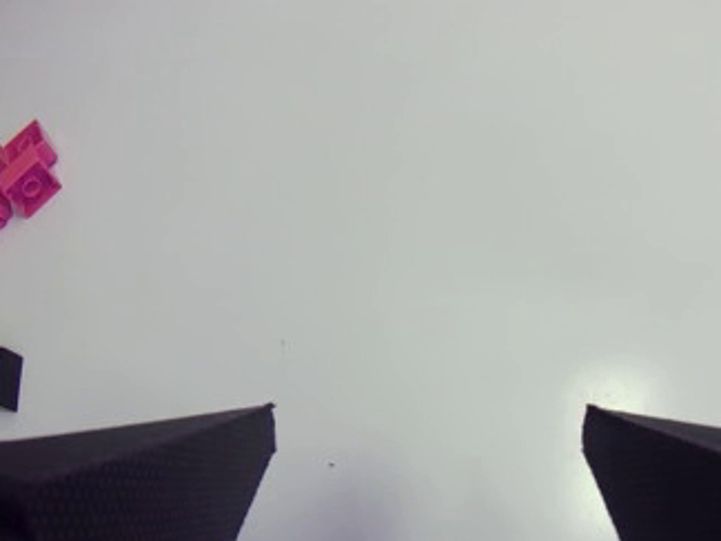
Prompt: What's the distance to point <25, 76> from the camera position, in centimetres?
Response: 34.8

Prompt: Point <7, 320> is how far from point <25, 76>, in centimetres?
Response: 23.7

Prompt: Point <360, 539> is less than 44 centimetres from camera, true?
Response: Yes.

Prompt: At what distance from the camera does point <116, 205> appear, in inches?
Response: 10.7

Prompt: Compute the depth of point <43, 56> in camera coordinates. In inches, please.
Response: 14.1

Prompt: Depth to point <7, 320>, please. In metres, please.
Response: 0.246

